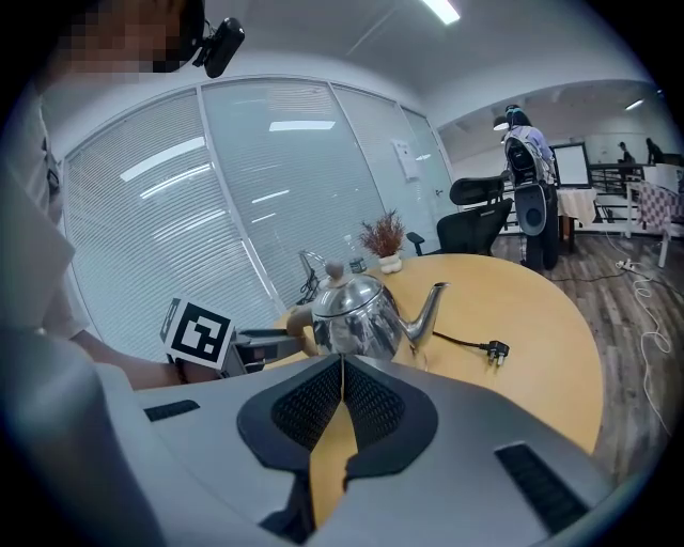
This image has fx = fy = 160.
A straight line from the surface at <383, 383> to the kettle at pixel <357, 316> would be 0.096 meters long.
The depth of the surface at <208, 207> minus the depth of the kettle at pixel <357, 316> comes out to 0.486 meters.
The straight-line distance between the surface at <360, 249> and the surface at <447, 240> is 0.585 meters.
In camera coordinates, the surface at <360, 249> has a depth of 1.174 meters.
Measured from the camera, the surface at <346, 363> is 0.096 meters away.
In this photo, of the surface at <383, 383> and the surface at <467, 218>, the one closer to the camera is the surface at <383, 383>.
